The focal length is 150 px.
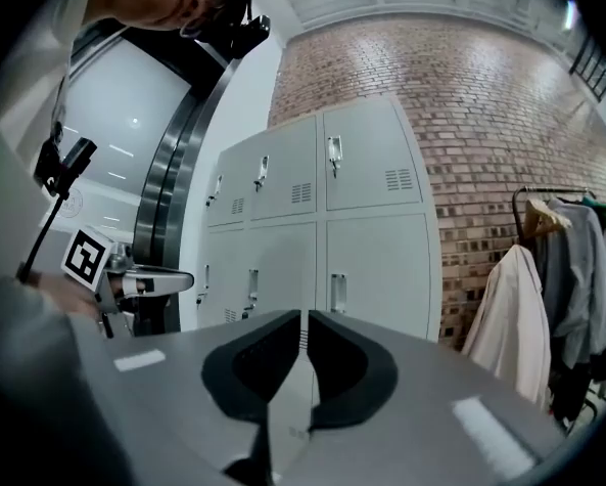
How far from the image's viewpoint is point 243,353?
0.054m

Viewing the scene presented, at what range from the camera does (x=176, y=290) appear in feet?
0.604

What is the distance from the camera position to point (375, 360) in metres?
0.047

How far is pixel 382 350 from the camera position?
5.3cm

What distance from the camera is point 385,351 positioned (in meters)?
0.052
